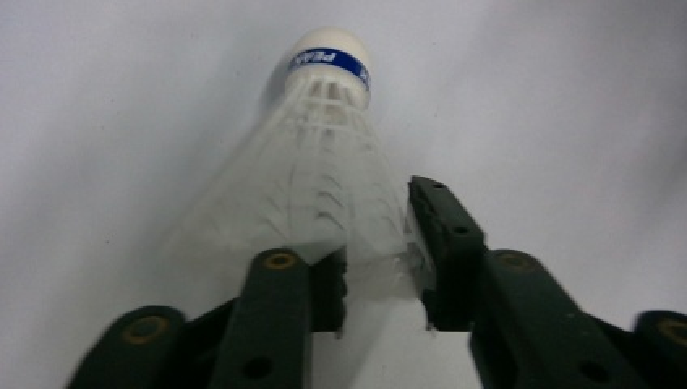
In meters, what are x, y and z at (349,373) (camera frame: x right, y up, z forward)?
(0.002, -0.060, 0.118)

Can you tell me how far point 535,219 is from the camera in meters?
0.130

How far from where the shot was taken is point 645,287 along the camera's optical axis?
134mm

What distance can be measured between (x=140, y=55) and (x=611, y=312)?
192mm

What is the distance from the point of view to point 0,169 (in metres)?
0.109

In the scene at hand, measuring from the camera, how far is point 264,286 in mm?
66

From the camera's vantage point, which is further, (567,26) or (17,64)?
(567,26)

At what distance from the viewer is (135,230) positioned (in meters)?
0.113

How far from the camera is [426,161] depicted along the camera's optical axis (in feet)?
0.415

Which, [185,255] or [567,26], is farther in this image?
[567,26]

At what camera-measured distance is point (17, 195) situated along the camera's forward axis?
109mm

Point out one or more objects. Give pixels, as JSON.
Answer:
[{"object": "shuttlecock", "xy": [313, 182]}]

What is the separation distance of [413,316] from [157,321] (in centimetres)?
8.6

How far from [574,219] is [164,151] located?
14.9 centimetres

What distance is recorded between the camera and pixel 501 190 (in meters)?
0.129

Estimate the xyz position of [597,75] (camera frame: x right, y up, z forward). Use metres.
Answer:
(0.100, 0.047, 0.137)

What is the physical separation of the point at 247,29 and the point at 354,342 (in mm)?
114
